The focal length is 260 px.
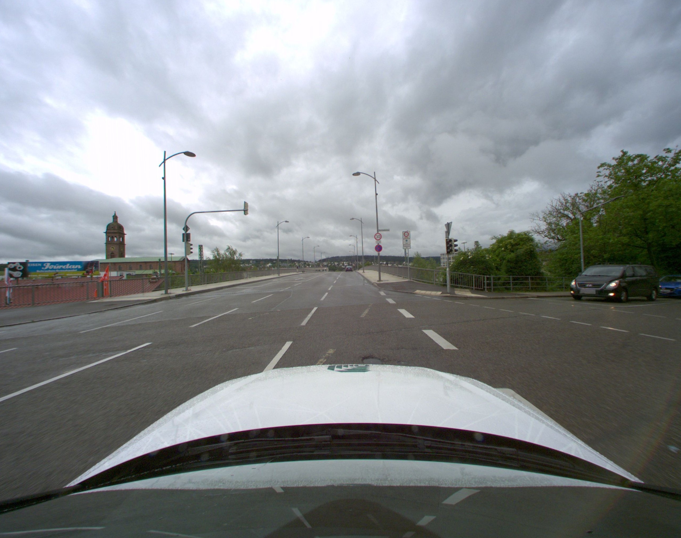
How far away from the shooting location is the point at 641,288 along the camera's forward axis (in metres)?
12.6

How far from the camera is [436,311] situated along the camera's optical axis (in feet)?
28.6

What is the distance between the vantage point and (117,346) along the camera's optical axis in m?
5.45

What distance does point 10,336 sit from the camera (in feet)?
24.1

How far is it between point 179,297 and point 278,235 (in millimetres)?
25986

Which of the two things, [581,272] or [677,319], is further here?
[581,272]

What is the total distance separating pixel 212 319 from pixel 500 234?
2101 cm

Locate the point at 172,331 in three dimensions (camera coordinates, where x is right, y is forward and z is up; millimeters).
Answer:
(-4345, 6739, -1590)

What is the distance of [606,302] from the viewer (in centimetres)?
1144

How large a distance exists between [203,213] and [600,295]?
2325cm

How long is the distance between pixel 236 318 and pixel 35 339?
4.83 meters

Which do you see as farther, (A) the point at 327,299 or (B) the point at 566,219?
(B) the point at 566,219

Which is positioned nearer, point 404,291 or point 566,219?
point 404,291

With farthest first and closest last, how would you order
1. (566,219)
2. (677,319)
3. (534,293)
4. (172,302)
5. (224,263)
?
1. (224,263)
2. (566,219)
3. (534,293)
4. (172,302)
5. (677,319)

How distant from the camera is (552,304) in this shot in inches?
422

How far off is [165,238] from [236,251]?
102 feet

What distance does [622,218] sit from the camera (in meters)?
17.7

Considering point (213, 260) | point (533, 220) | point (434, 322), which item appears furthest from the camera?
point (213, 260)

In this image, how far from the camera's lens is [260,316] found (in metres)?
8.25

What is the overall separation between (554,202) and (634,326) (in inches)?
1360

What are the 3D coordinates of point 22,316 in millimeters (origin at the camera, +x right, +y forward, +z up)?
(-12652, 10463, -1875)

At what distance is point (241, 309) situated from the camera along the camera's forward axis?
32.5 feet

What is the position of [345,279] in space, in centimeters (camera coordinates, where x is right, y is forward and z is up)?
(53, 2672, -112)
